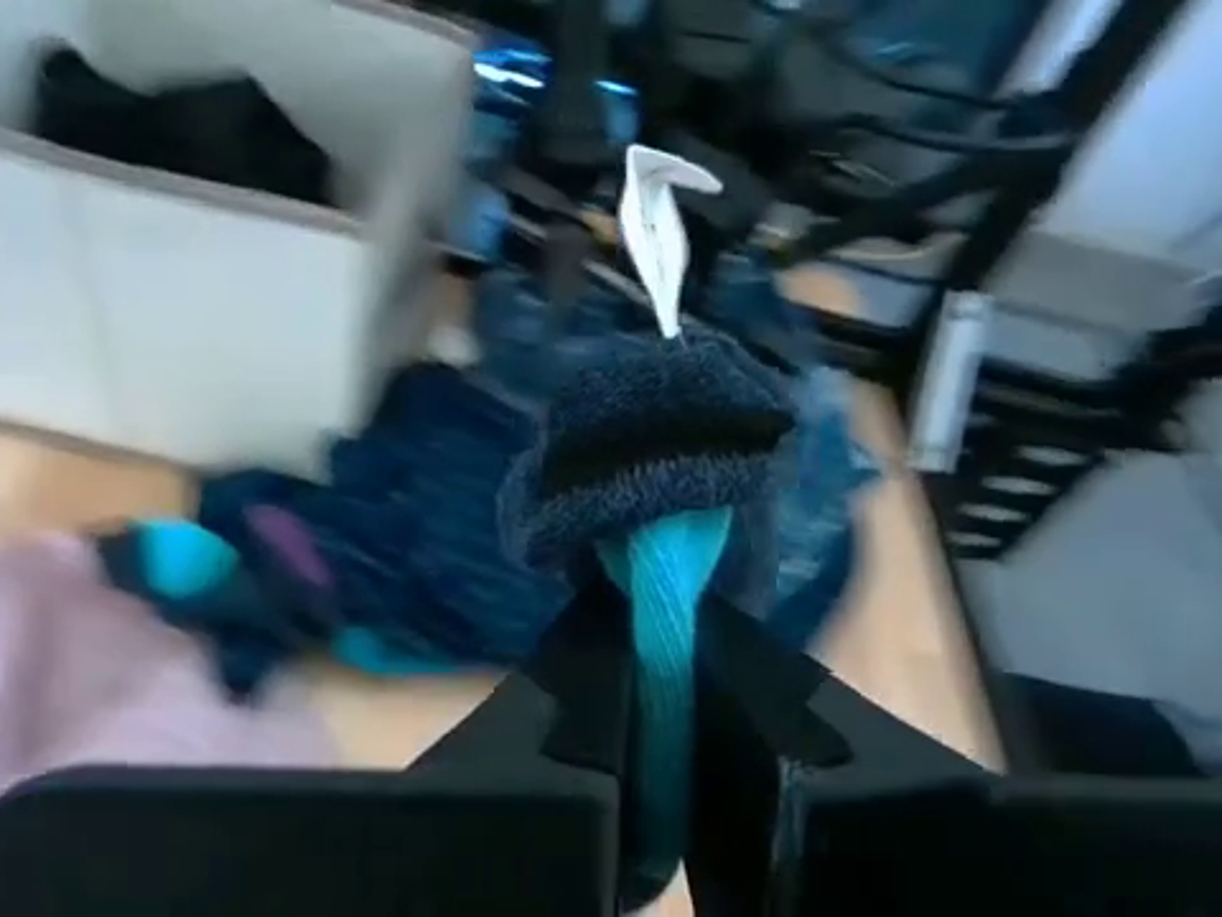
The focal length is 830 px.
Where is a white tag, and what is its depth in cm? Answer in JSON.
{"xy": [945, 393], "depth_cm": 74.0}
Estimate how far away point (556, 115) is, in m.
0.599
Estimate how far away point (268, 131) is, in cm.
52.1
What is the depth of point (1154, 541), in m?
1.972
